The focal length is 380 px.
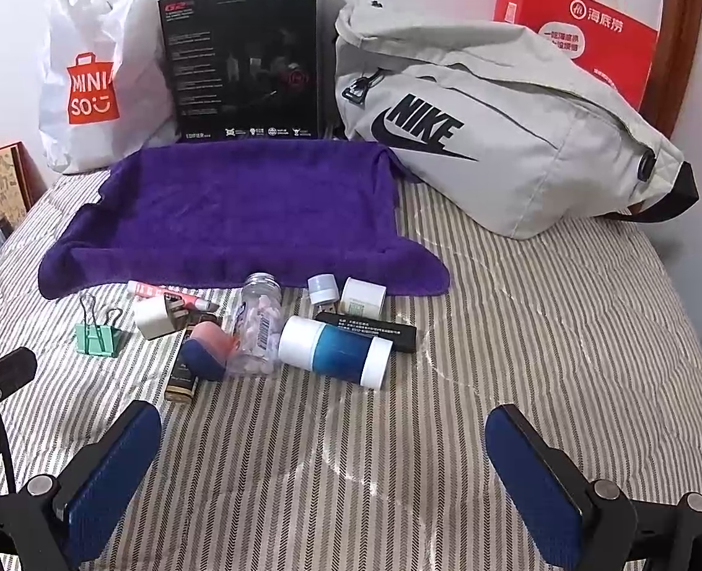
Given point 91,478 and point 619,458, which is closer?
point 91,478

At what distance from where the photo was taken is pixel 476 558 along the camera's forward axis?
185 mm

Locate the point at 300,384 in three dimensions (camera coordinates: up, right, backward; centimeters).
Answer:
(-7.2, -3.6, -27.1)

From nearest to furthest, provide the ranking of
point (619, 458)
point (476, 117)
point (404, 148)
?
point (619, 458), point (476, 117), point (404, 148)

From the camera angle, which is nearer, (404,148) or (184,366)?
(184,366)

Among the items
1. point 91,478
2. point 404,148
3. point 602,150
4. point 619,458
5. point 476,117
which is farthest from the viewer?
point 404,148

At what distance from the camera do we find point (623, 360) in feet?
0.943

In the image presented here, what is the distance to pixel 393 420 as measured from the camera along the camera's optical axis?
254mm

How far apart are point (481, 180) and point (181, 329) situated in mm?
319

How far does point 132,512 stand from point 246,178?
381 mm

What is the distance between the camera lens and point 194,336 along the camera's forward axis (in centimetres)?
25.8

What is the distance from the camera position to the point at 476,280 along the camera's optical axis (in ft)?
1.136

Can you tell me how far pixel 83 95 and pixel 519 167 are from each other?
0.536m

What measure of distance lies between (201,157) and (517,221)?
1.270 ft

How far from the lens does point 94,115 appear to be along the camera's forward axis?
39.7 cm

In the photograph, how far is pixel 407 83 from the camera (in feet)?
1.308

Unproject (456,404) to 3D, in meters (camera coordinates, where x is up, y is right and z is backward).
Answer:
(-0.086, 0.079, -0.263)

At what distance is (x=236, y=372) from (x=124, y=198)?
29.0 centimetres

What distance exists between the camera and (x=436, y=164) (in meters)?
0.396

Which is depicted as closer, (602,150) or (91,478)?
(91,478)

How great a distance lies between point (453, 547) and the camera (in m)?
0.192

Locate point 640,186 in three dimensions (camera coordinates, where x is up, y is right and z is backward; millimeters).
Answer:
(107, 313, -313)

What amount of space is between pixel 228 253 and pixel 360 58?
300 mm
